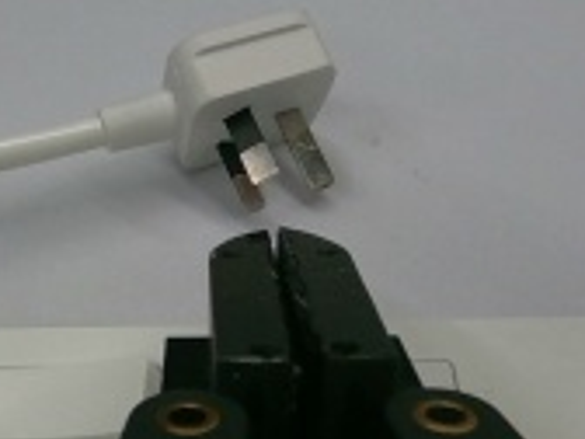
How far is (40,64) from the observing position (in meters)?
0.225

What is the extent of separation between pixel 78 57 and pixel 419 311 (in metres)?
0.135

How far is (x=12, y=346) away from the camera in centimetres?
11.7

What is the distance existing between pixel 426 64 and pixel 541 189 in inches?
2.24

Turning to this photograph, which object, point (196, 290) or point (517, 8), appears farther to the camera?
point (517, 8)

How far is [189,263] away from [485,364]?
0.071 meters

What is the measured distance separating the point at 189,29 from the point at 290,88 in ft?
0.266

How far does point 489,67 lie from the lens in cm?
21.8

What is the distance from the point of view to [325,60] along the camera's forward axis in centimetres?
16.8

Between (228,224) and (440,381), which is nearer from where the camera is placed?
(440,381)

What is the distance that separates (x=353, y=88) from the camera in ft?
0.695

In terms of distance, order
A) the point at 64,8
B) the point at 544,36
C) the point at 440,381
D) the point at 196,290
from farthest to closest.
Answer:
the point at 64,8
the point at 544,36
the point at 196,290
the point at 440,381

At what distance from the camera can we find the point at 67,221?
17.4 cm

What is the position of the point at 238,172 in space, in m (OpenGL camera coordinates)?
(-0.013, 0.011, -0.173)

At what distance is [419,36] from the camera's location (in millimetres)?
231

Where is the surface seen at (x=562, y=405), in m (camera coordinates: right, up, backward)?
(0.038, -0.026, -0.111)

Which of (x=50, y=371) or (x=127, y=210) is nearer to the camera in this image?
(x=50, y=371)

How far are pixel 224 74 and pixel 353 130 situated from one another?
4.9cm

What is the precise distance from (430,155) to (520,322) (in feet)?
0.249

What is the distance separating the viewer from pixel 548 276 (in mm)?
161

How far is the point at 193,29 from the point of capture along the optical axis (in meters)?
0.237

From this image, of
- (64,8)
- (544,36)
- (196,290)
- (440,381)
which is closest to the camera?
(440,381)

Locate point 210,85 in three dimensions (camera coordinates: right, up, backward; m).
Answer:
(-0.018, 0.028, -0.159)
